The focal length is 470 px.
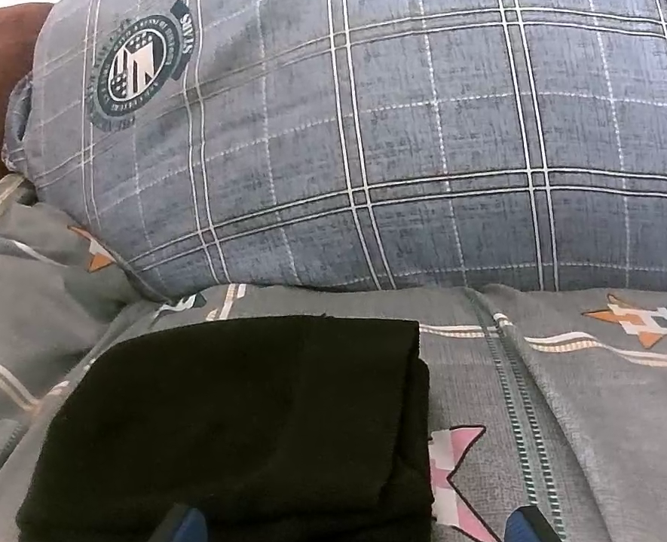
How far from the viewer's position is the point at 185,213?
463 millimetres

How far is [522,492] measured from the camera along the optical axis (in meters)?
0.18

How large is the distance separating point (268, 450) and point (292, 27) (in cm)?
39.5

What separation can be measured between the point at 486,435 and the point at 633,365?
0.12 m

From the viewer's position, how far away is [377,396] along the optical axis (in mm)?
193

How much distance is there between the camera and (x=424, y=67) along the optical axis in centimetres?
38.4

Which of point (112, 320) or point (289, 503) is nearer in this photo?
point (289, 503)

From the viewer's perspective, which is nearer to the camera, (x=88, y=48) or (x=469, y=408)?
(x=469, y=408)

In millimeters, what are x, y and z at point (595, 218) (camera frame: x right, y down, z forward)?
(227, -58, 361)

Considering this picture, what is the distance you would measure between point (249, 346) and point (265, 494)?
0.09 m

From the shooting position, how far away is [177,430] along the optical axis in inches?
7.86

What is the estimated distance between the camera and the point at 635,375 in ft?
0.78

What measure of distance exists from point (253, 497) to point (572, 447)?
0.504ft

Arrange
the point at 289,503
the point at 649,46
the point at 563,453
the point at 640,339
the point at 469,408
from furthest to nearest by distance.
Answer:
the point at 649,46, the point at 640,339, the point at 469,408, the point at 563,453, the point at 289,503

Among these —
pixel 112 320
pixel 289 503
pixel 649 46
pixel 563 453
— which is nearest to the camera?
pixel 289 503

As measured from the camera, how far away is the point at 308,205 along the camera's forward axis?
0.43 metres

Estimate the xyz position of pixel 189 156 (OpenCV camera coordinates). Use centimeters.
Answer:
(-14.6, -12.4, 45.5)

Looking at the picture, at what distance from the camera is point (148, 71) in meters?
0.46

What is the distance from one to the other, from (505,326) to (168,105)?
1.304 ft

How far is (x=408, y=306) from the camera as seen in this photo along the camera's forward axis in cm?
37.8

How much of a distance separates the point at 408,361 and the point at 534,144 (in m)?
0.26

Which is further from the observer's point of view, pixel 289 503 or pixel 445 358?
pixel 445 358

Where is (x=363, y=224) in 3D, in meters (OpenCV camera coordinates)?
(0.027, -0.043, 0.421)
